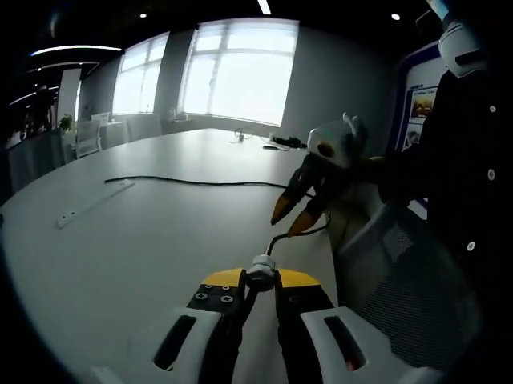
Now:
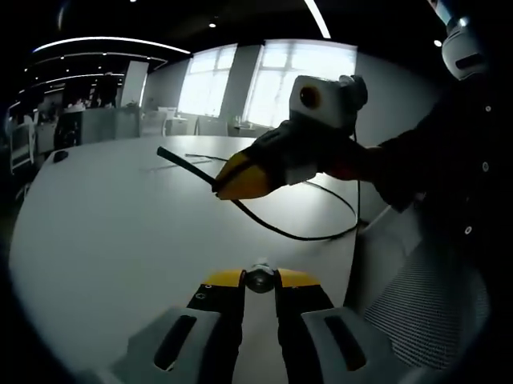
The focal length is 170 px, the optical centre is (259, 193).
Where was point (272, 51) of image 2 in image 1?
[205, 34]
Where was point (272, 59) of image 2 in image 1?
[206, 42]
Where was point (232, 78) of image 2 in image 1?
[164, 68]
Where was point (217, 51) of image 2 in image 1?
[148, 43]
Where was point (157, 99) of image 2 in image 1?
[91, 106]
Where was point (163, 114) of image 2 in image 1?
[96, 122]
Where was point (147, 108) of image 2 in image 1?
[82, 118]
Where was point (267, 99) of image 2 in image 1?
[201, 85]
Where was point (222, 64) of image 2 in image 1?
[153, 55]
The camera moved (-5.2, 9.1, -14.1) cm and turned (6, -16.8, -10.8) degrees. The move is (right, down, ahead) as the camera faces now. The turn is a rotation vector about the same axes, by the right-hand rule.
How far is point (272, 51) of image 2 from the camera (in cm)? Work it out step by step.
Same point in image 1: (205, 34)
Lens distortion: too large to triangulate
Depth by eye ≈ 238.4 cm
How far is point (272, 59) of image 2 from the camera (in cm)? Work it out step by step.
Same point in image 1: (206, 42)
Lens distortion: too large to triangulate
Depth by eye ≈ 242.7 cm
